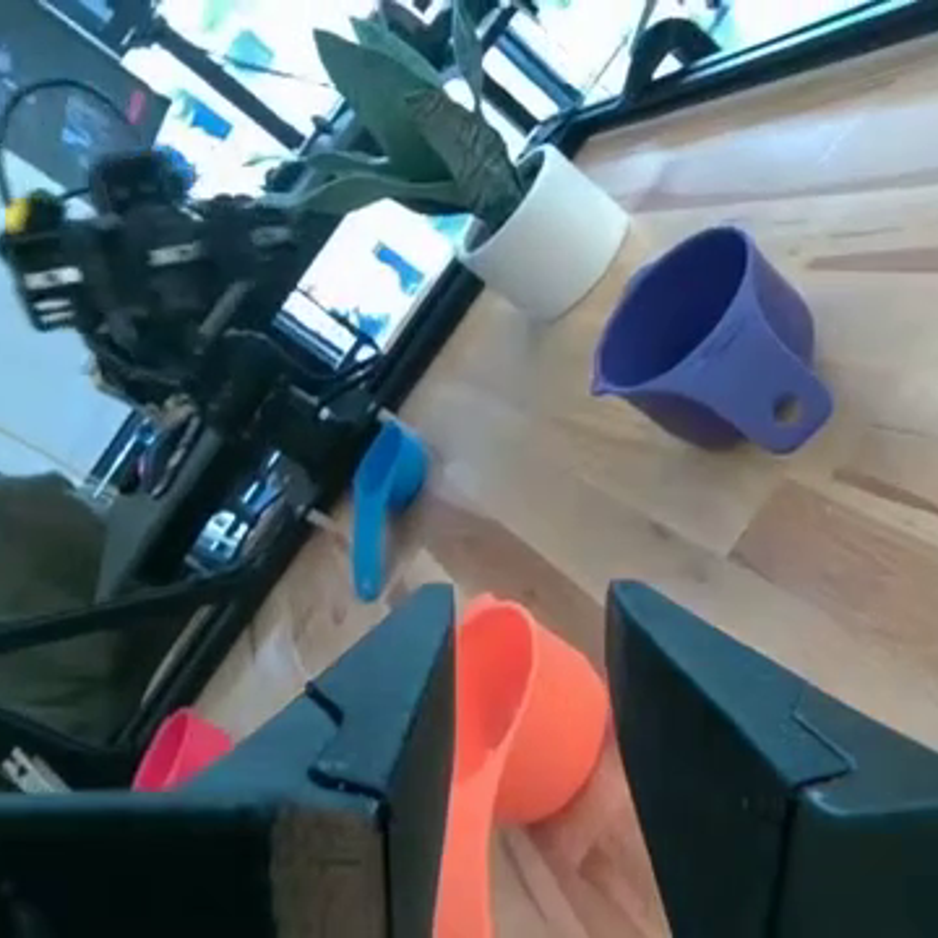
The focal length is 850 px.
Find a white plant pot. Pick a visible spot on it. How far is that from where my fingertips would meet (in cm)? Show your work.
Where the fingertips would meet: at (541, 615), depth ~ 10.9 cm
White plant pot: at (538, 261), depth ~ 55.7 cm
Ahead = object depth - fingertip depth = 55.7 - 10.9 = 44.8 cm
Right of the fingertips ~ 4.1 cm
Down from the fingertips ~ -15.7 cm
Straight-line distance = sqrt(ahead**2 + right**2 + down**2) = sqrt(44.8**2 + 4.1**2 + (-15.7)**2) = 47.6 cm
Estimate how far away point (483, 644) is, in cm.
35.2
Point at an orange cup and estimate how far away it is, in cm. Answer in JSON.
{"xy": [532, 712], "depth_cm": 29.4}
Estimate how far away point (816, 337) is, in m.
0.35
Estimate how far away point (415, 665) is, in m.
0.08
